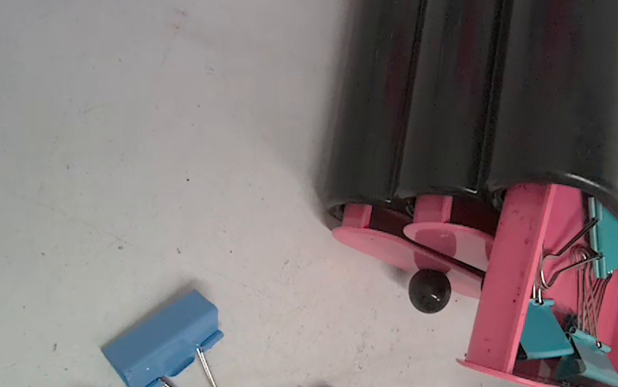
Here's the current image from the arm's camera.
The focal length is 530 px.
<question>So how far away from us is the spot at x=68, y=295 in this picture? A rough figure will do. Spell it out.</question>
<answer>ten inches</answer>
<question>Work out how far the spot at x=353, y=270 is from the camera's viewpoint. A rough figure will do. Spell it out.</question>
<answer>fifteen inches</answer>
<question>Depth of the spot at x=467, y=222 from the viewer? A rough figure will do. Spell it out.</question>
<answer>eleven inches</answer>
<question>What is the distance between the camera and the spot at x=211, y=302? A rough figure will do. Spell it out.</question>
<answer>twelve inches</answer>
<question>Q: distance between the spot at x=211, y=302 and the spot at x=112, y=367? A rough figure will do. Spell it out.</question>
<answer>two inches</answer>
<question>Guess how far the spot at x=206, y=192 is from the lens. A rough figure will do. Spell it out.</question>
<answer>twelve inches</answer>
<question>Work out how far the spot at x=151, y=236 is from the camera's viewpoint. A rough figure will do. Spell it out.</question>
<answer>eleven inches</answer>
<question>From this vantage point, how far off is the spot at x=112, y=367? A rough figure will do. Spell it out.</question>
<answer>ten inches</answer>
